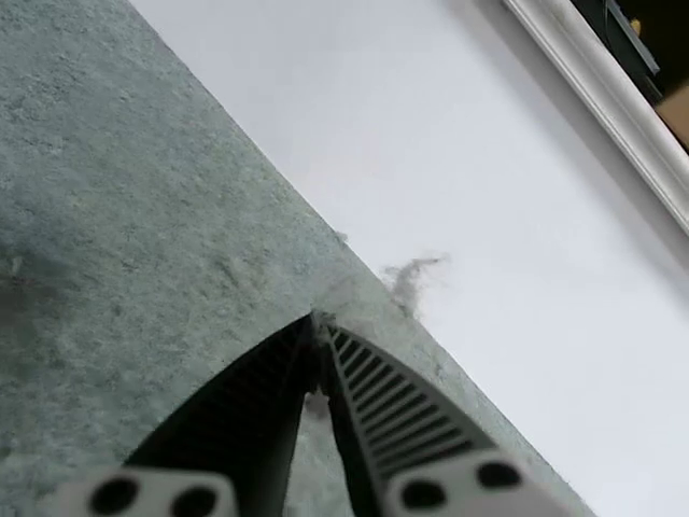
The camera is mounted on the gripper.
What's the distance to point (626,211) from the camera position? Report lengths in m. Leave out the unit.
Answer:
0.405
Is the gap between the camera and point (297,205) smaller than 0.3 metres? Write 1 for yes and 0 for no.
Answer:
0
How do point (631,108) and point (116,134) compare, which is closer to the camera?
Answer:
point (116,134)
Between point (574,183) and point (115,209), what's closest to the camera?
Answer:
point (115,209)
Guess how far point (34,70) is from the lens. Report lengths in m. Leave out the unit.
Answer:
0.278
